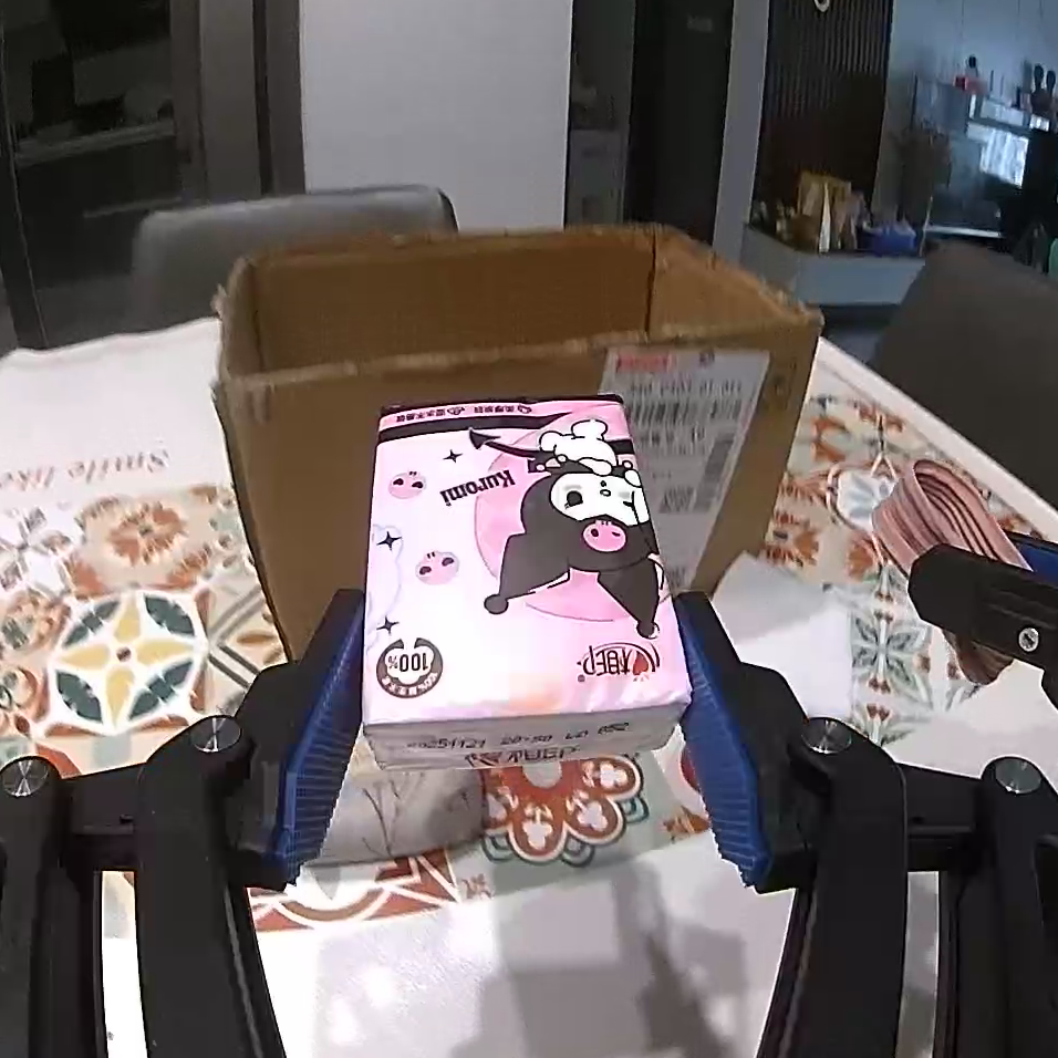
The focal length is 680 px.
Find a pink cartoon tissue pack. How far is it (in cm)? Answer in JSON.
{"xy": [524, 638], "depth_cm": 10.1}
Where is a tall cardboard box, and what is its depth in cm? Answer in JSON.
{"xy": [333, 333], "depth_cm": 34.2}
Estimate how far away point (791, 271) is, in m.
2.26
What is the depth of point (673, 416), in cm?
25.4
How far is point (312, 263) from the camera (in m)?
0.32
